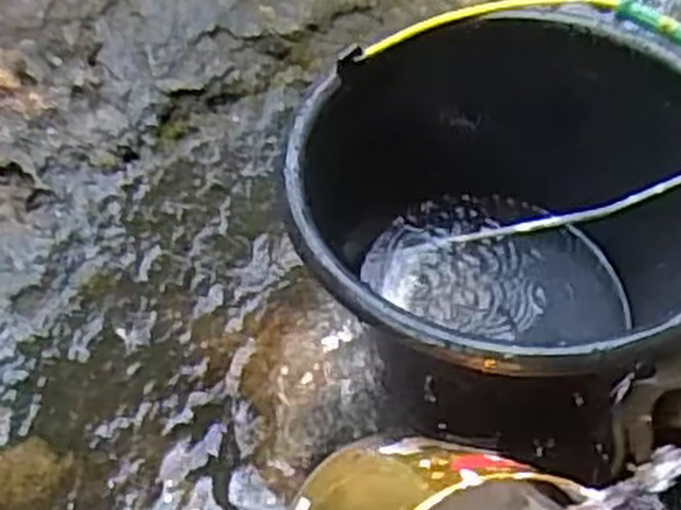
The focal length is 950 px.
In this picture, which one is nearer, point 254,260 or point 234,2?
point 254,260

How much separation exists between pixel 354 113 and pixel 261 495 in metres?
0.279

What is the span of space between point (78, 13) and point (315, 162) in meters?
0.333

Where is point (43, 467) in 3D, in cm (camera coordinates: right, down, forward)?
(-20.4, 14.6, 64.0)

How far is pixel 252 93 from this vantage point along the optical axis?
85.2 centimetres

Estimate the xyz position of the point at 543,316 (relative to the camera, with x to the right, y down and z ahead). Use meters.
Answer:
(0.154, 0.047, 0.722)

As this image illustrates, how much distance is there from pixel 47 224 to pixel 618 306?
17.36 inches

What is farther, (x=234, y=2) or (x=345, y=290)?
(x=234, y=2)

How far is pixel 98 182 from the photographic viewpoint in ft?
2.471

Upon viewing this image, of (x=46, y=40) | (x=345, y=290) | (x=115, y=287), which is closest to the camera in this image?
(x=345, y=290)

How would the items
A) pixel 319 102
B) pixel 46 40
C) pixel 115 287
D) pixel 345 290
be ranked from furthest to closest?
1. pixel 46 40
2. pixel 115 287
3. pixel 319 102
4. pixel 345 290

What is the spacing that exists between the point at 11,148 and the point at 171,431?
0.263 m

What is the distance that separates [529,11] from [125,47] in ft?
1.141

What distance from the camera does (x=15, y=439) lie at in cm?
64.1

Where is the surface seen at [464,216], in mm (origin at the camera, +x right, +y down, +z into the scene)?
(99, -31, 767)

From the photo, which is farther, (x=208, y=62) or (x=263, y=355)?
(x=208, y=62)

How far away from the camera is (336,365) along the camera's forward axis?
2.434 feet

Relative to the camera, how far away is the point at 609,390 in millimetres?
675

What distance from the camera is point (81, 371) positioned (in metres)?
0.680

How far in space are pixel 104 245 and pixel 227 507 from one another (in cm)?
22.4

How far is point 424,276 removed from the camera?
0.736 m

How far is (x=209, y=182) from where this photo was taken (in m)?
0.793

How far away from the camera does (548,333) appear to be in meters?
0.718
